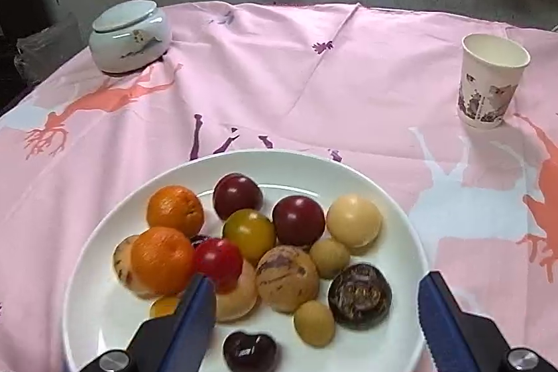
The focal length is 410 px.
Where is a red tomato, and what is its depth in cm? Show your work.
Pixel: (219, 260)
Edges: (200, 243), (238, 279)
Size in the image = √((238 − 200)² + (279 − 243)²) = 52 px
Actual size ≈ 3.2 cm
Distance from the camera = focal length × actual size ÷ size in the image = 410 × 3.2 ÷ 52 = 25.2 cm
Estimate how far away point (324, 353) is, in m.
0.243
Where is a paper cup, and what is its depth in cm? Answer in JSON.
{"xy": [496, 68], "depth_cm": 34.8}
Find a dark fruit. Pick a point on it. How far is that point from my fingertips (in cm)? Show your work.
Where the fingertips would meet: pixel (322, 290), depth ≈ 12.9 cm
Dark fruit: pixel (297, 215), depth ≈ 28.5 cm
Ahead = object depth − fingertip depth = 28.5 − 12.9 = 15.6 cm
Right of the fingertips ≈ -1.7 cm
Down from the fingertips ≈ -1.0 cm
Total distance = √(ahead² + right² + down²) = √(15.6² + (-1.7)² + (-1.0)²) = 15.7 cm
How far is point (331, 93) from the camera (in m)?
0.467
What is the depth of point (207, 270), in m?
0.236
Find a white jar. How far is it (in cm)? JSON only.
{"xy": [131, 32], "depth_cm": 52.8}
